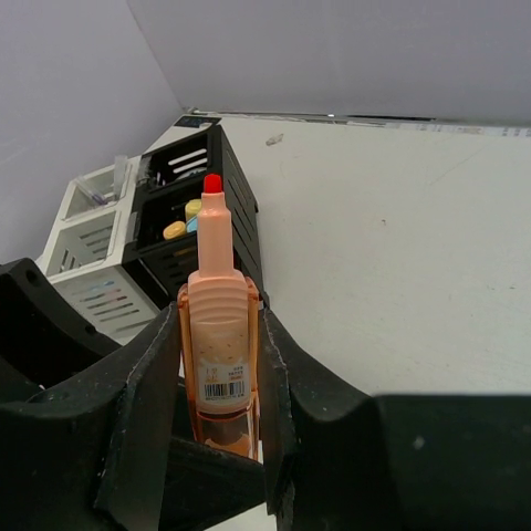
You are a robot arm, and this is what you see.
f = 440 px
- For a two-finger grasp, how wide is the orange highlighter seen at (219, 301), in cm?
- Around 2.4 centimeters.
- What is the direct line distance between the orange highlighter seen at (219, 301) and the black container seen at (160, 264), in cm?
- Around 29.8 centimeters.
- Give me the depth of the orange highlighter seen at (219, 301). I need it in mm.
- Around 135 millimeters.
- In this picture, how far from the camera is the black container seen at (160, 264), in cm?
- Around 42.4 centimeters.
